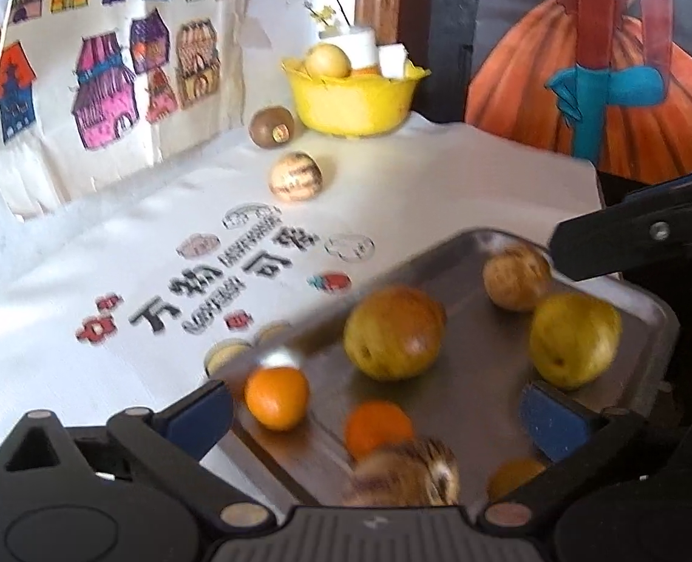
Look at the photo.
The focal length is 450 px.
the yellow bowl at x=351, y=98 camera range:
56.0 centimeters
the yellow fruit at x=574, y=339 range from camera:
22.4 centimeters
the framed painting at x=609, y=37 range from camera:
68.0 centimeters
